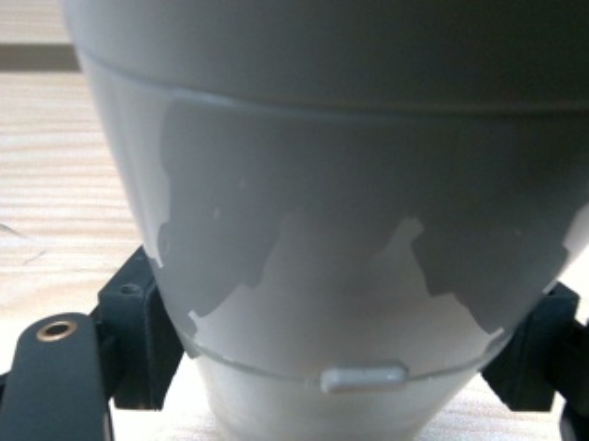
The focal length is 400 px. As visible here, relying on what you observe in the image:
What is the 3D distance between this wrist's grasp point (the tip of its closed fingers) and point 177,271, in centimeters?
6.0

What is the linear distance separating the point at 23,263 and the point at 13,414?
113mm

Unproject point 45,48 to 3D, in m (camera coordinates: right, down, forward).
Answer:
(-0.158, -0.109, 0.247)

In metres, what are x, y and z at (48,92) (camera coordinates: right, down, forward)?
(-0.134, -0.070, 0.213)

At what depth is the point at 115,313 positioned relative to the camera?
0.072 metres

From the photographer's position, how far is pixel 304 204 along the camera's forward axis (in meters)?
0.042

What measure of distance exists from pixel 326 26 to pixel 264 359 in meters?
0.048

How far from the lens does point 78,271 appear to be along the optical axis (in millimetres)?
141

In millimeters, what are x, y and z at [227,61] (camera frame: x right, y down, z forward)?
(-6, -14, 35)

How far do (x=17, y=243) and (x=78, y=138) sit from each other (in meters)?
0.063

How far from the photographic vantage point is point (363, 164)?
0.038 metres

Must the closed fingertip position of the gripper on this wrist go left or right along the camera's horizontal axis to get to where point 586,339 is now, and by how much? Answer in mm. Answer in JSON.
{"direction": "right", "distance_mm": 45}

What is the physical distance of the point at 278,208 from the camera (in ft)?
0.139

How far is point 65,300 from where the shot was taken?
134 mm

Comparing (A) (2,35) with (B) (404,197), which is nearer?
(B) (404,197)

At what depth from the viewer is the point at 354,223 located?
0.043m

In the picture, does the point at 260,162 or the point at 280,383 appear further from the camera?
the point at 280,383

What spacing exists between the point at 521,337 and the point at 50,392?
80 millimetres

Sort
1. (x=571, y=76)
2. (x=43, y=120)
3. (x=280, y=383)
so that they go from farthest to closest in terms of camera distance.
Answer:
1. (x=43, y=120)
2. (x=280, y=383)
3. (x=571, y=76)

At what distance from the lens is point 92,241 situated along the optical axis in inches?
5.87

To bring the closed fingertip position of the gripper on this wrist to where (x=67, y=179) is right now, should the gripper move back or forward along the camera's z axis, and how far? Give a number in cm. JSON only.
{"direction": "forward", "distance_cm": 5.8}

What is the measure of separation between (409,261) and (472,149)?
15 mm

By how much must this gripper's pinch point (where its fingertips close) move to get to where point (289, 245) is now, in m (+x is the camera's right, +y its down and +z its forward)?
(-0.006, -0.004, -0.067)

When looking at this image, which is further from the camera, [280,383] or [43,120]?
[43,120]

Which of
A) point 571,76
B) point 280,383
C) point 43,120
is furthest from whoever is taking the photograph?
point 43,120

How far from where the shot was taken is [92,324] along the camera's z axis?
0.067 meters

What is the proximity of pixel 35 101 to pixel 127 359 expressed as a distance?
193 millimetres
